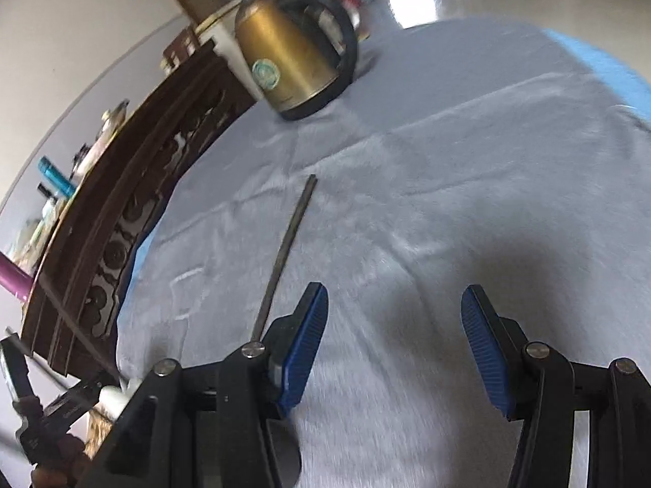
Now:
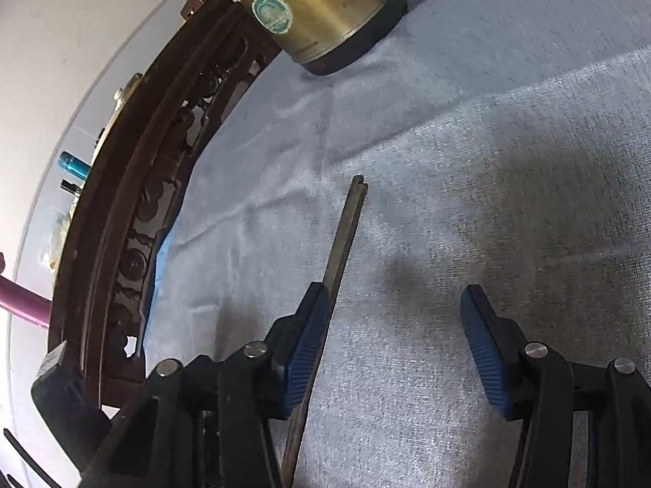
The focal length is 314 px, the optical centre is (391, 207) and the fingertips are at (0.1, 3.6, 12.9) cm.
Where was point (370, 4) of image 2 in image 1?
[328, 76]
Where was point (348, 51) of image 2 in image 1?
[310, 106]
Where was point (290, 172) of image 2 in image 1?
[267, 178]
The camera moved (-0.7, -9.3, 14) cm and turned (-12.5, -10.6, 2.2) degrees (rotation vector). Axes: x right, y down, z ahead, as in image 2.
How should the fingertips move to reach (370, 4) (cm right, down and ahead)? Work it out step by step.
Same point in image 1: (328, 76)
Lens distortion: too large to triangulate
Estimated depth ≈ 25.5 cm
Right of the camera ≈ -2.0 cm
Down from the camera ≈ -19.5 cm
Offset = (right, down, depth) - fingertips = (-2.0, -19.5, 25.5) - (0.1, 3.6, 12.9) = (-2.1, -23.1, 12.6) cm
If I closed now, would that point be between the fingertips? no
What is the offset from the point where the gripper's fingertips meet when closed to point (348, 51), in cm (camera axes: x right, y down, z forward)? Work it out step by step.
Same point in image 1: (310, 106)
Lens distortion: too large to triangulate
Estimated depth ≈ 28.3 cm
Right of the camera ≈ -4.3 cm
Down from the camera ≈ -15.6 cm
Offset = (right, down, depth) - fingertips = (-4.3, -15.6, 28.3) - (0.1, 3.6, 12.9) = (-4.4, -19.2, 15.4) cm
If I closed now, would that point be between the fingertips? no
